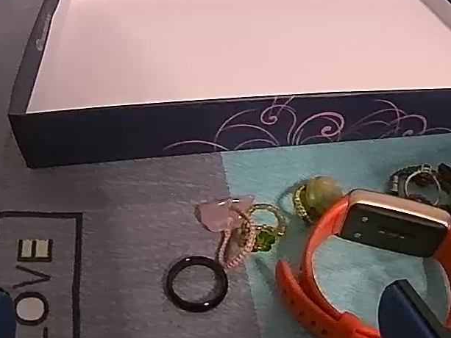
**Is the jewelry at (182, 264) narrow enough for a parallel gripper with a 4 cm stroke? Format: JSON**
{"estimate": true}

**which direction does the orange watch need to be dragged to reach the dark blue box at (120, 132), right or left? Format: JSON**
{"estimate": "left"}

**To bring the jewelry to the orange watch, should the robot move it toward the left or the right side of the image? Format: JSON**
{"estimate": "right"}

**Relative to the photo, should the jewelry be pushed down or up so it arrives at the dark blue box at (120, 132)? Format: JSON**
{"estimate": "up"}

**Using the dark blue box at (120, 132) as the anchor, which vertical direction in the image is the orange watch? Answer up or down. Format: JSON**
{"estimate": "down"}

